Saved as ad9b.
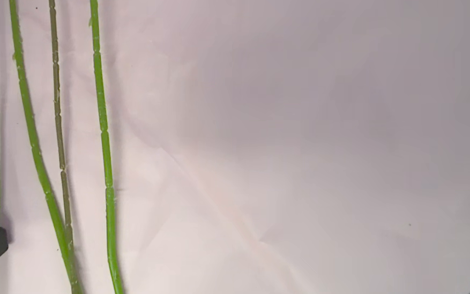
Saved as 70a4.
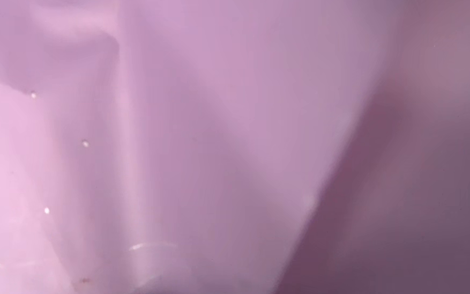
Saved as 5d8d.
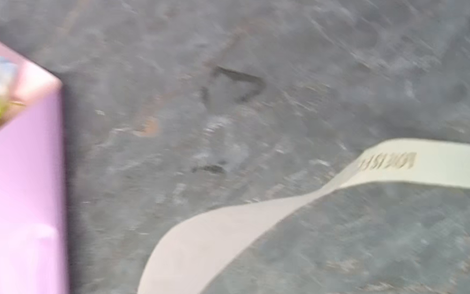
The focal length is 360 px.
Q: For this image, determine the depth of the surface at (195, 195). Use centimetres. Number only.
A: 28.8
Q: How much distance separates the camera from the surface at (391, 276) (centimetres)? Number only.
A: 27.4
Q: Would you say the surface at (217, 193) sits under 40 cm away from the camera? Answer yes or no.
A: Yes.
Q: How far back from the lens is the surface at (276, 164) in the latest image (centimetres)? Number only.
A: 28.9
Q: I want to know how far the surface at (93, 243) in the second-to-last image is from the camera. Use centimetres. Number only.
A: 8.7
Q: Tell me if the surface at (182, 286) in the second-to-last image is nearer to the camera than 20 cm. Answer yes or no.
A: Yes.
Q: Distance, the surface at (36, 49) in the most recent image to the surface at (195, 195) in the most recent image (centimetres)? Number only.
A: 20.8
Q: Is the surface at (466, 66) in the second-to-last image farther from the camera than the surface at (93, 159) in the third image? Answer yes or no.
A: No.
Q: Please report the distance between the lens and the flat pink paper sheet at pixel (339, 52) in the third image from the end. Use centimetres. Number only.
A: 23.4
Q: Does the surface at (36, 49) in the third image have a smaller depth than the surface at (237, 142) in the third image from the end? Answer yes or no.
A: No.
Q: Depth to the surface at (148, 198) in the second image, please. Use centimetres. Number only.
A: 8.0
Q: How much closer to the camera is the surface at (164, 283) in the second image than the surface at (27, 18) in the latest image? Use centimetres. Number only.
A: 23.8
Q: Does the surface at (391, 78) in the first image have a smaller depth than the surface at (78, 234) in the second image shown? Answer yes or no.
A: No.
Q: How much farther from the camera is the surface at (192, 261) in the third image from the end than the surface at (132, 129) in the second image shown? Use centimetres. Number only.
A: 15.2
